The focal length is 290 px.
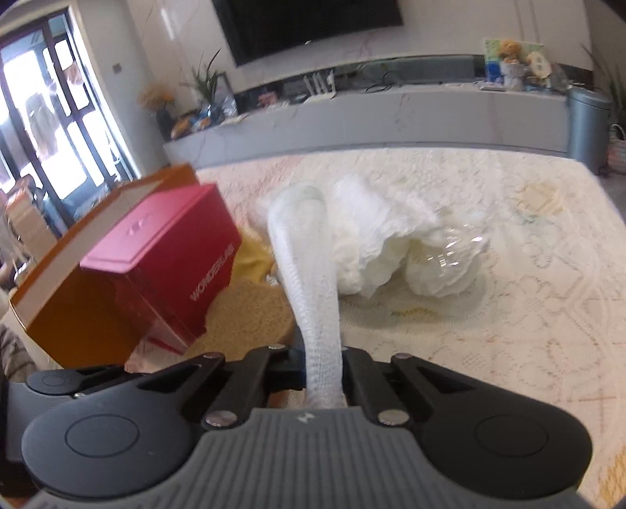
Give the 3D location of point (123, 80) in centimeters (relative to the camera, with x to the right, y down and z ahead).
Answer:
(-166.0, -163.2, 182.4)

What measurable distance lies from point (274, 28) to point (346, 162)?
1.569 m

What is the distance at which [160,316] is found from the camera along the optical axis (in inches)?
7.91

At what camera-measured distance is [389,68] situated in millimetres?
1395

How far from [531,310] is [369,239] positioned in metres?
0.152

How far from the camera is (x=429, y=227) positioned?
18.1 centimetres

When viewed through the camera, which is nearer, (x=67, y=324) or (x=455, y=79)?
(x=67, y=324)

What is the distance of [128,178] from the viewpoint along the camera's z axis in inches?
93.50

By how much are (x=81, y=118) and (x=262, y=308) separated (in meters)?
2.994

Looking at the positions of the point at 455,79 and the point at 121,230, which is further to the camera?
the point at 455,79

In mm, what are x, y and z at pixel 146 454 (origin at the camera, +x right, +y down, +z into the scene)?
(-33, 38, 43)

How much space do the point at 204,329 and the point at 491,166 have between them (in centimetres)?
42.9

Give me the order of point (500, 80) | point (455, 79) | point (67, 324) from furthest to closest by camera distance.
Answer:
point (455, 79), point (500, 80), point (67, 324)

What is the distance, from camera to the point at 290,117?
164.7 cm

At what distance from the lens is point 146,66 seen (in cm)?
192.6

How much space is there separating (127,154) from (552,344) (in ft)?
9.534

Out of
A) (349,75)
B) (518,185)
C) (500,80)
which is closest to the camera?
(518,185)

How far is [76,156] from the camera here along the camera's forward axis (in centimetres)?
204.9

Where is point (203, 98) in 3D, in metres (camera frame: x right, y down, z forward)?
(-0.845, -1.319, 1.954)

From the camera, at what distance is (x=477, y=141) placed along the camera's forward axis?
126.0 cm

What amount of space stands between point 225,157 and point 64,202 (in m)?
1.674

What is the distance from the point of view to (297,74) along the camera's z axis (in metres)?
1.631

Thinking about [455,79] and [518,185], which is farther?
[455,79]
